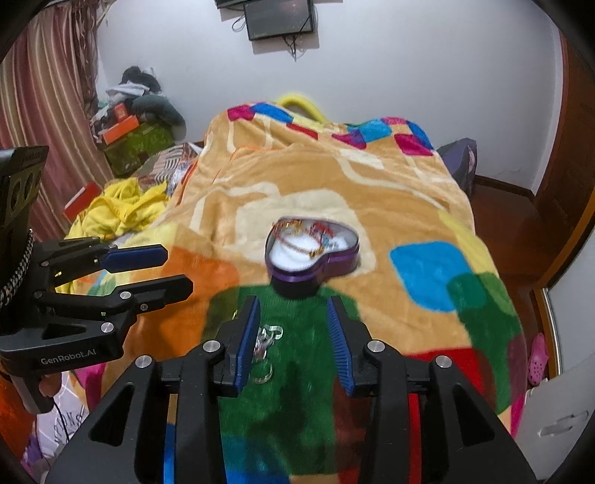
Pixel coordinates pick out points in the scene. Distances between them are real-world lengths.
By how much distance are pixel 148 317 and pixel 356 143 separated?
0.733 m

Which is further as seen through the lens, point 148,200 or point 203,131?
point 203,131

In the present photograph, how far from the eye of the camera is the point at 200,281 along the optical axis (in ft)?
0.782

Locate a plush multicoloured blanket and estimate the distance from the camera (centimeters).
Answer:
(372, 179), 35.6 centimeters

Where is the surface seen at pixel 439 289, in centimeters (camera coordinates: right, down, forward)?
(15.8, 4.6, 20.2)

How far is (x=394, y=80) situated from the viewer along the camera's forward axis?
1014 millimetres

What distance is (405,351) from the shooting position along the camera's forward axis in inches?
6.25

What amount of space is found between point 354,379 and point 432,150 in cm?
73.6

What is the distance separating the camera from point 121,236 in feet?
1.823

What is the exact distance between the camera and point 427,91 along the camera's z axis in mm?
985

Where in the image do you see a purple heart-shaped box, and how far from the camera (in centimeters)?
(312, 250), 24.4 centimeters

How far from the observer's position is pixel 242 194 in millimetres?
374

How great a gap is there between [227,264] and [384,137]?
642mm

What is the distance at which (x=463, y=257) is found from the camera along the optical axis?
0.229 meters

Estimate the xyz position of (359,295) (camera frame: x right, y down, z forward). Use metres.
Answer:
(0.066, 0.047, 0.210)

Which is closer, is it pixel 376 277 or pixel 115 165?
pixel 376 277

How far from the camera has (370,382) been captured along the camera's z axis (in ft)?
0.210

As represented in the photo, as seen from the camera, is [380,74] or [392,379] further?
[380,74]

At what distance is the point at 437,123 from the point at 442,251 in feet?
4.676
